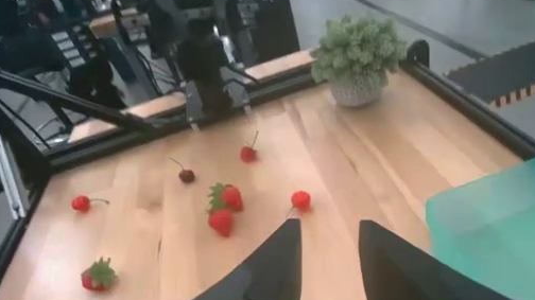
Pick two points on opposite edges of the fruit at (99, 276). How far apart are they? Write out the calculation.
Actual size ≈ 3.3 cm
Opposite edges: (91, 266), (108, 287)
Size in pixels = √((108 − 91)² + (287 − 266)²) = 27 px
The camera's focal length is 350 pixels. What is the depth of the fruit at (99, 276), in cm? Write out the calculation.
Depth = focal length × actual size / size in pixels = 350 × 3.3 / 27 = 42.8 cm
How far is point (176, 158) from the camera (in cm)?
61.0
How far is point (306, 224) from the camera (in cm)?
43.5
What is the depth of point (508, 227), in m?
0.368
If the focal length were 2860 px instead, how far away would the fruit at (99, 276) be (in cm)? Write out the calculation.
Depth = focal length × actual size / size in pixels = 2860 × 3.3 / 27 = 349.6 cm
